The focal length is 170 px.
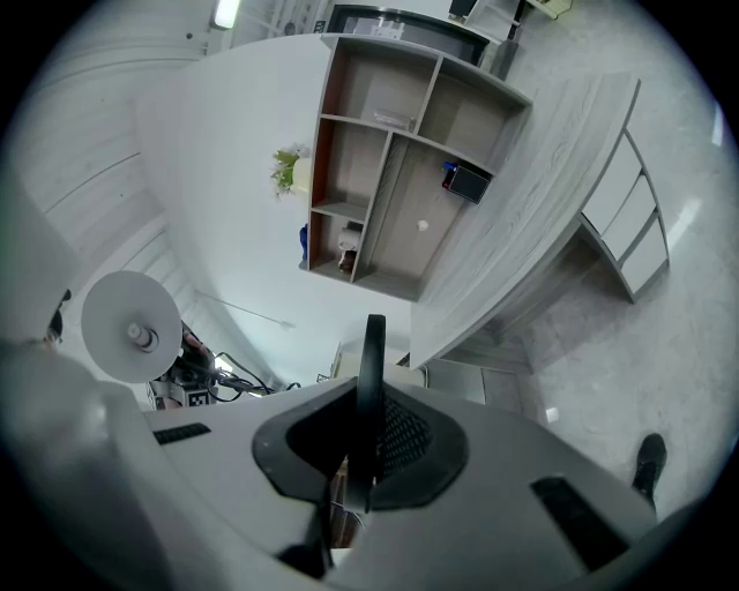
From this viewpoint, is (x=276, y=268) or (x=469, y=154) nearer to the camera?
(x=469, y=154)

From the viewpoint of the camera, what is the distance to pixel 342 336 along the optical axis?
5.236 feet

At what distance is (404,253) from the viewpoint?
0.807 meters

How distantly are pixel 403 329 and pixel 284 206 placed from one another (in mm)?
1187

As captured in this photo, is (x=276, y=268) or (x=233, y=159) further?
(x=276, y=268)

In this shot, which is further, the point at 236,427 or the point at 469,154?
the point at 469,154

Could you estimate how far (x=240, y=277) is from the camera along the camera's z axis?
125.0 cm

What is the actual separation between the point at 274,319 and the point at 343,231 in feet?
4.423

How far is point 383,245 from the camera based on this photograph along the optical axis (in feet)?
2.612

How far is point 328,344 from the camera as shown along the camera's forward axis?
69.65 inches

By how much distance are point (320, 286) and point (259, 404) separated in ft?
3.714

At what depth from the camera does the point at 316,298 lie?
1.254 m

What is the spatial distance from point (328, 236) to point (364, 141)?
0.433m

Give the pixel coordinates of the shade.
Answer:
(131,327)

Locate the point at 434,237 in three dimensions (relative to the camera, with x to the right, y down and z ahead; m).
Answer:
(0.283, -0.252, 0.713)

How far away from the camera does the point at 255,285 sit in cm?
128.7

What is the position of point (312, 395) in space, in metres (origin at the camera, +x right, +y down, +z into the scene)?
(-0.028, 0.049, 0.076)

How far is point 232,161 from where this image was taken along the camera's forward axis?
56.4 centimetres
